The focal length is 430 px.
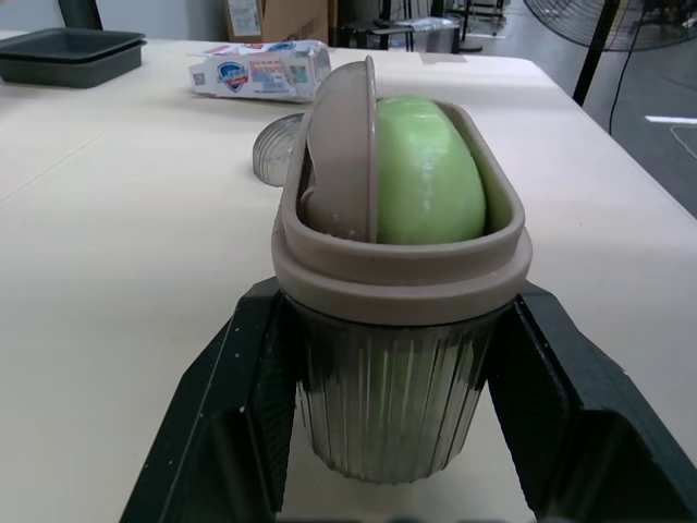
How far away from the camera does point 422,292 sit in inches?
2.40

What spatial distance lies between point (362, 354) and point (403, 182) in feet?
0.09

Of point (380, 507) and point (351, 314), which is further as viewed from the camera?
point (380, 507)

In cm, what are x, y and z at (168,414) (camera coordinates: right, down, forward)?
(-2.6, 2.2, 6.0)

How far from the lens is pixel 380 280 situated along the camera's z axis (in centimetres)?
6.1

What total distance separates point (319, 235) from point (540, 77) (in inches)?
20.59

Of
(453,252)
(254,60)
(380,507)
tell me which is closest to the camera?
(453,252)

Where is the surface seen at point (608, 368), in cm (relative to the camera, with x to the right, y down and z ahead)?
(3.8, 1.6, 6.2)

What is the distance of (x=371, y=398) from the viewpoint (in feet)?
0.25

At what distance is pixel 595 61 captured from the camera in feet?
3.04

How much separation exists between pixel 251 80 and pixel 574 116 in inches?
11.21

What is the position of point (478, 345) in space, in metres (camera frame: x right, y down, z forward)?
(0.022, 0.015, 0.073)

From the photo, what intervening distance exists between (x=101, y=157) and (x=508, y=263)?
28.2 centimetres

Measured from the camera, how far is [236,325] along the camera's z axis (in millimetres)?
71

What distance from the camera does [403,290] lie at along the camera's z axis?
0.06 m

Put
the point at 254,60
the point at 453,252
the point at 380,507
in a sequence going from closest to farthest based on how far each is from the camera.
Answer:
the point at 453,252, the point at 380,507, the point at 254,60

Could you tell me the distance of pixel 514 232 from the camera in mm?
66

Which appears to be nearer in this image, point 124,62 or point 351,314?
point 351,314

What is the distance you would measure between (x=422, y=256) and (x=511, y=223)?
17 mm

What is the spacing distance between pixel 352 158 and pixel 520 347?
0.04 m

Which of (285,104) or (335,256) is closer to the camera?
(335,256)

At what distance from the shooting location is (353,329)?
0.07 meters

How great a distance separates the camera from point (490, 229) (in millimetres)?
75
